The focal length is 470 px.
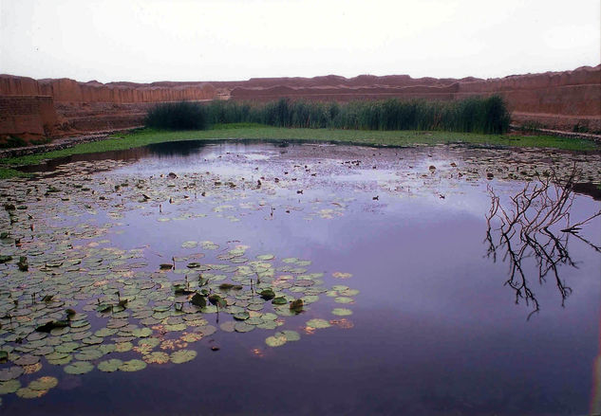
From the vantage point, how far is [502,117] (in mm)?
15984

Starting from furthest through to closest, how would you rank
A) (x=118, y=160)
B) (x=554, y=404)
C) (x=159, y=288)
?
(x=118, y=160) > (x=159, y=288) > (x=554, y=404)

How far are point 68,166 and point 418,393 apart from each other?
8.88m

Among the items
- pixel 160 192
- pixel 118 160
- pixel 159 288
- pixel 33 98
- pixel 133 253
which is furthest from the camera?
pixel 33 98

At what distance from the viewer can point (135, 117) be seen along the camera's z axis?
1986cm

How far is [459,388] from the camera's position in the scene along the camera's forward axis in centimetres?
241

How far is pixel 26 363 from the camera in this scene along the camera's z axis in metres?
2.55

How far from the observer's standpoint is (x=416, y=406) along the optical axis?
2.28m

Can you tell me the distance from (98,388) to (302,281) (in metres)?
1.69

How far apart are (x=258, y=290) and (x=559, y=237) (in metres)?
3.40

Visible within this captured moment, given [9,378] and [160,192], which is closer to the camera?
[9,378]

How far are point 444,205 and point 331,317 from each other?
3.55 meters

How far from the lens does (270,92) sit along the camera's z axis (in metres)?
31.7

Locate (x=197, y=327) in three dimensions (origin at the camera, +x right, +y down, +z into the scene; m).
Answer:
(-0.65, 0.75, 2.95)

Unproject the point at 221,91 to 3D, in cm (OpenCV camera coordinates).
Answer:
(-639, -947, 3800)

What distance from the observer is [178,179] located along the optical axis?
26.1ft

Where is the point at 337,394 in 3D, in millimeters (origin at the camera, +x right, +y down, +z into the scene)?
(186, 941, 2355)

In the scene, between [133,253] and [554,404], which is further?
[133,253]

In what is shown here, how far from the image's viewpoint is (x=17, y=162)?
379 inches

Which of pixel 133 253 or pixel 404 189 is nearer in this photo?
pixel 133 253

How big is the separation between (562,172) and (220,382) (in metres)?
7.64

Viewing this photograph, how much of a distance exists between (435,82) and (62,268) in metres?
37.1

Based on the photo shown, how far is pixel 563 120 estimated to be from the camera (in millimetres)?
16078
